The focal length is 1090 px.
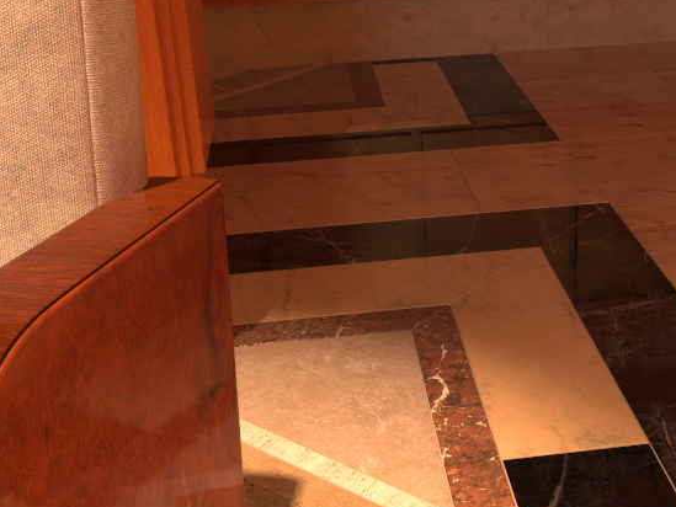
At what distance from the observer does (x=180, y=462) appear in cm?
129

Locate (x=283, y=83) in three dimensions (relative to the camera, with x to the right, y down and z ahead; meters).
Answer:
(-0.19, -0.61, 3.92)

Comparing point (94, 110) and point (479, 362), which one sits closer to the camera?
point (94, 110)

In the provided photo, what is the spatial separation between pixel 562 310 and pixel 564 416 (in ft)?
1.27

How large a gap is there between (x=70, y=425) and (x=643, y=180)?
2084 mm

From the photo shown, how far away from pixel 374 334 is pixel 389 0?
2.20m

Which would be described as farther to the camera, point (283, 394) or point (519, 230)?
point (519, 230)

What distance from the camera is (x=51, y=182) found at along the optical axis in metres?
1.27

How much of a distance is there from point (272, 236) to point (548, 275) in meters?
0.69

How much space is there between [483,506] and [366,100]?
2.21 meters

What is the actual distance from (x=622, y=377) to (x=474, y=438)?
12.8 inches

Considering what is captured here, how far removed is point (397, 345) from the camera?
82.9 inches

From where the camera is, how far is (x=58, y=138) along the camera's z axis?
1253mm

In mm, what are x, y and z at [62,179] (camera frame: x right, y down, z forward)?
(-309, -85, 1266)

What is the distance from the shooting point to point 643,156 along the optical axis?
2974 mm

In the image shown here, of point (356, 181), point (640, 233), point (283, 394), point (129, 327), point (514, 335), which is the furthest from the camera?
point (356, 181)

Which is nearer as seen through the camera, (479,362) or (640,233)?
(479,362)

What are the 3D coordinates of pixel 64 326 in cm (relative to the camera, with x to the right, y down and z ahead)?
(-25, 7, 102)

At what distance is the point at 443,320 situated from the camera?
2.18 m

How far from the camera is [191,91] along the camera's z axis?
191cm

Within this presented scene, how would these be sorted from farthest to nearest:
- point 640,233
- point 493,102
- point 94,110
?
point 493,102, point 640,233, point 94,110

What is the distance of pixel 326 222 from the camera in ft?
8.86

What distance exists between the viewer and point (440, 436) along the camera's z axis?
5.95ft
